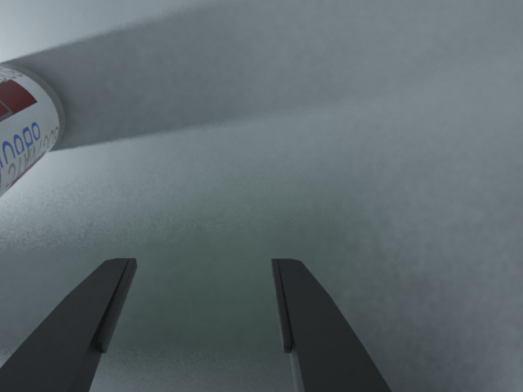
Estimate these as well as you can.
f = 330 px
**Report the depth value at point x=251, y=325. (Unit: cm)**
38.1cm

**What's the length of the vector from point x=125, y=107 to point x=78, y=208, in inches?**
3.9in

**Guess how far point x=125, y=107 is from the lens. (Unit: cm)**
24.1cm

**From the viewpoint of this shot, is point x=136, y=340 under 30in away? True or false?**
true

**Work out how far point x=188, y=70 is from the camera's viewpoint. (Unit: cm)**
24.1cm

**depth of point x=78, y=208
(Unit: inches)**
10.6in

